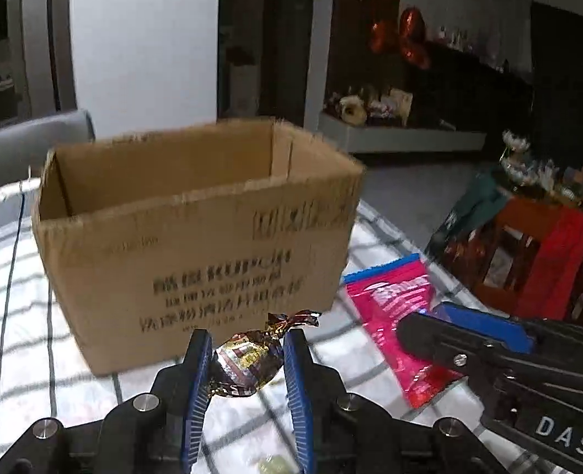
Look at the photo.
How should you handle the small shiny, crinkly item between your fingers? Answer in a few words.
Grip gently, without crushing it.
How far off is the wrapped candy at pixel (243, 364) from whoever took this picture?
approximately 0.1 m
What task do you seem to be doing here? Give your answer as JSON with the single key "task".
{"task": "picking up small wrapped items, probably to put them in the open box"}
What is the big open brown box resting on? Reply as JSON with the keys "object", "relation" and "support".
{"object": "open brown box", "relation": "on", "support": "white surface with dark lines"}
